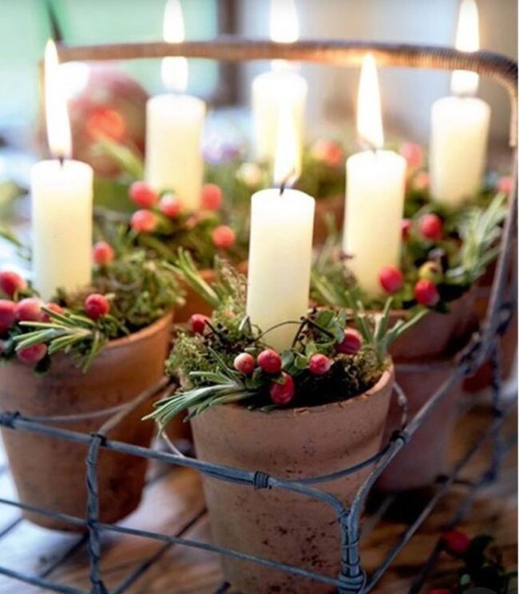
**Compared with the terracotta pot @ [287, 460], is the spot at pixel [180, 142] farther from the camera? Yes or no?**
Yes.

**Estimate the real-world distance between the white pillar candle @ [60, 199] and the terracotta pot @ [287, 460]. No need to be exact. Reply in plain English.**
They're about 17 cm apart.

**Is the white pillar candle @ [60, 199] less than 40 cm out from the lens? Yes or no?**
No.

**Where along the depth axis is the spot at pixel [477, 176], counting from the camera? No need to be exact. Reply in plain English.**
89 cm, roughly.

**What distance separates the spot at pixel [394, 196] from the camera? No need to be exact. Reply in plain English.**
77 cm, roughly.

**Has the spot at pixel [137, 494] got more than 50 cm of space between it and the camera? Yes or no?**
Yes.

